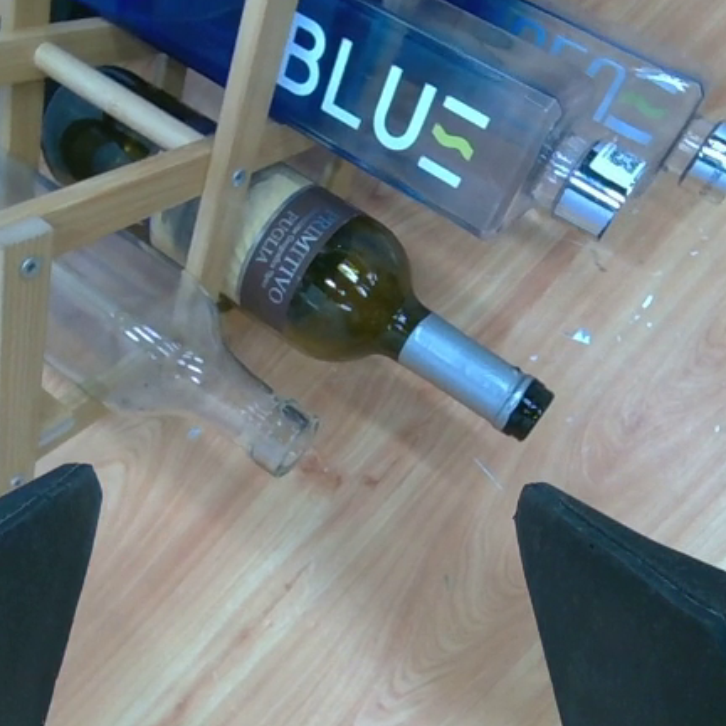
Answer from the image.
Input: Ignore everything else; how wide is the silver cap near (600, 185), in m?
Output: 0.022m
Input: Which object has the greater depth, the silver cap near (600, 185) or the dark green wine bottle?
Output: the dark green wine bottle
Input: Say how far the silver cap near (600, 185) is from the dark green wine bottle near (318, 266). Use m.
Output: 0.123m
